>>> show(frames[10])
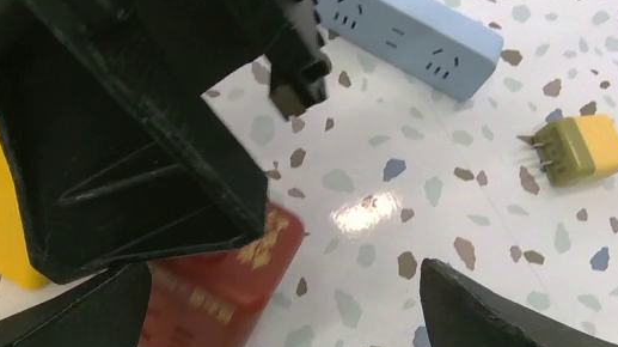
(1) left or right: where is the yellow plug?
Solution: right
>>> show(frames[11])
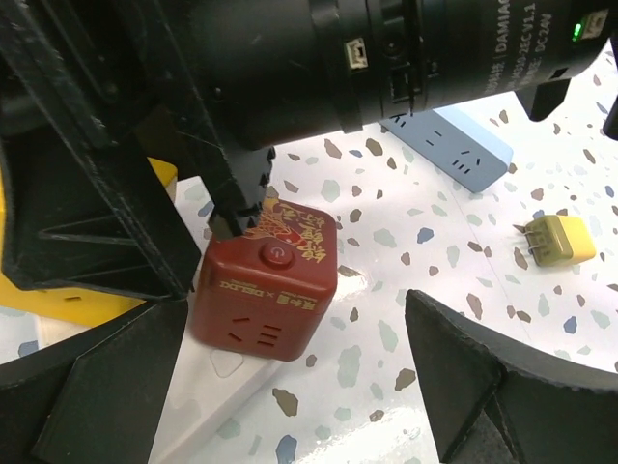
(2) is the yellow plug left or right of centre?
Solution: right
